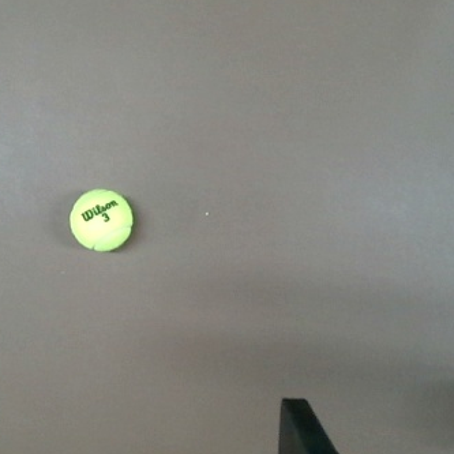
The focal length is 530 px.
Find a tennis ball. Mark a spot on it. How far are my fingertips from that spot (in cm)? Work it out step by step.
Where the fingertips would meet: pixel (125, 427), depth: about 16.4 cm
Tennis ball: pixel (101, 218), depth: about 56.2 cm
Ahead = object depth - fingertip depth = 56.2 - 16.4 = 39.8 cm
Right of the fingertips: about -5.0 cm
Down from the fingertips: about -7.2 cm
Distance = sqrt(ahead^2 + right^2 + down^2) = sqrt(39.8^2 + (-5.0)^2 + (-7.2)^2) = 40.8 cm
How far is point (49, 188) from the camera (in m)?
0.62
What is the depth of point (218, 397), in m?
0.63
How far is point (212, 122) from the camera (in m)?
0.62
